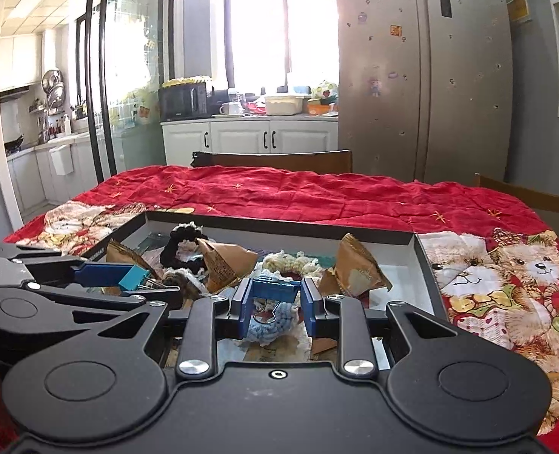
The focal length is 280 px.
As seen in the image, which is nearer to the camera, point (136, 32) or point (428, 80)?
point (428, 80)

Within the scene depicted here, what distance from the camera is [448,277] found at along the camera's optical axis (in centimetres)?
25.0

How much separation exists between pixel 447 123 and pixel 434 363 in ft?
4.531

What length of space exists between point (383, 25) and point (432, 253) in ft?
3.991

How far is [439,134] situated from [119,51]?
7.044 feet

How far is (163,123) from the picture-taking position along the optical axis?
6.382 ft

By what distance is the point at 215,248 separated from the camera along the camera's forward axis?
0.762 feet

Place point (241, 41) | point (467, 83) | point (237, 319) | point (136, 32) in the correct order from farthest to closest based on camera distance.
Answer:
1. point (241, 41)
2. point (136, 32)
3. point (467, 83)
4. point (237, 319)

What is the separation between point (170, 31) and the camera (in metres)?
1.868

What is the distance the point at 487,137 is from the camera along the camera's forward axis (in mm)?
1042

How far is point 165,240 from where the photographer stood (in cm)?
31.9

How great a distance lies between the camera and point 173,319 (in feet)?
0.278

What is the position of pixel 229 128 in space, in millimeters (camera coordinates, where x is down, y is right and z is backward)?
(-669, -340, -1808)

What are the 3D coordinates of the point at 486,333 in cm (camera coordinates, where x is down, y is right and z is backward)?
(9.0, 17.0, -17.3)

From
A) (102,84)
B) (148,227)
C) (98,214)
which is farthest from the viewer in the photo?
(102,84)

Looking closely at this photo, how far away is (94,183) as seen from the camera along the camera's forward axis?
2.149m

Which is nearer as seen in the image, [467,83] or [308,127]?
[467,83]

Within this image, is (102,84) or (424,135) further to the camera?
(102,84)

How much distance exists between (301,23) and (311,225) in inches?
84.03

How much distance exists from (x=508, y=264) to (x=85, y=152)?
281.6cm

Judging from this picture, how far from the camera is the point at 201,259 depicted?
0.854 ft

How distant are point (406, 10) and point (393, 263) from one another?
1.305m

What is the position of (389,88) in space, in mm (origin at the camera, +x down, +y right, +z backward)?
(-632, 509, -1115)
